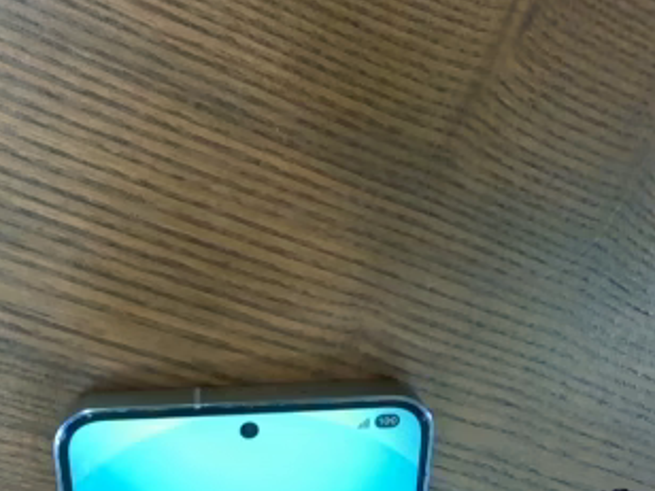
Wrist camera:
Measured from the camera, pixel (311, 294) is 0.13 meters away.
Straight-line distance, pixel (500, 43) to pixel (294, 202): 0.04 meters.
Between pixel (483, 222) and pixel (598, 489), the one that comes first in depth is pixel (483, 222).
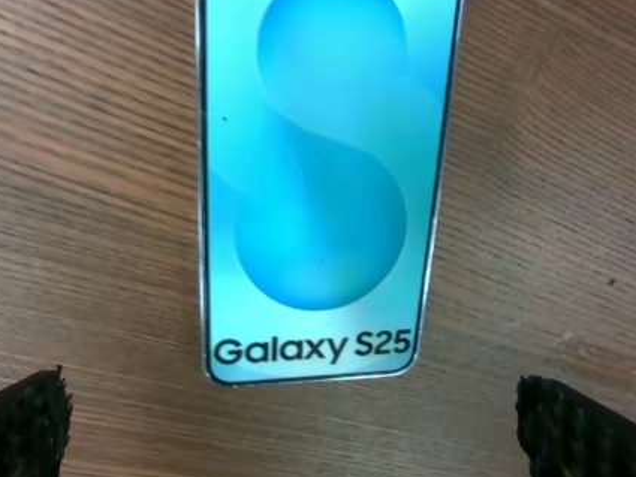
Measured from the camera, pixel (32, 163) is 0.12 meters away.
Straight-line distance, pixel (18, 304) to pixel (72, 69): 0.07 meters.
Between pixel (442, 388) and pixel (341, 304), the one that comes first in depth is pixel (341, 304).
